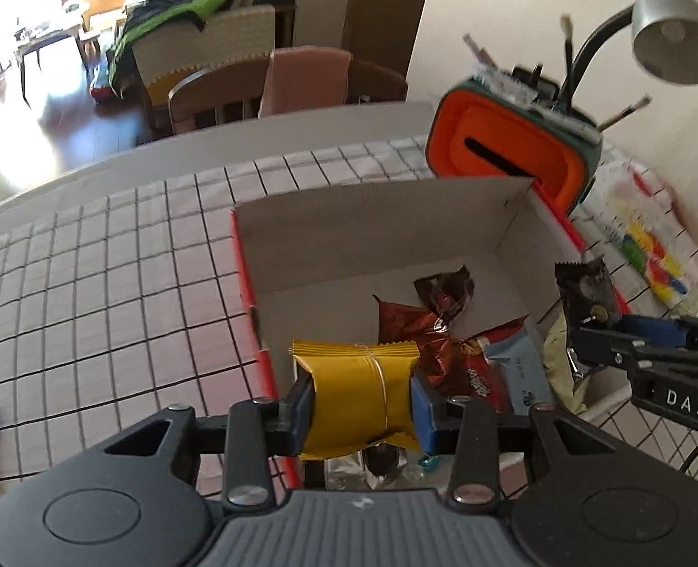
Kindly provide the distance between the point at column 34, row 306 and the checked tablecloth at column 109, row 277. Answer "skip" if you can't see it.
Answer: About 96 millimetres.
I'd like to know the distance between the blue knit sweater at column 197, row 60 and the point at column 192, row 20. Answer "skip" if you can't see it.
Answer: skip
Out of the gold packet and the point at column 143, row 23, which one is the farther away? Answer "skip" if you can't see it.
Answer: The point at column 143, row 23.
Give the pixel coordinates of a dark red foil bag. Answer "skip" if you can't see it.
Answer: column 412, row 328
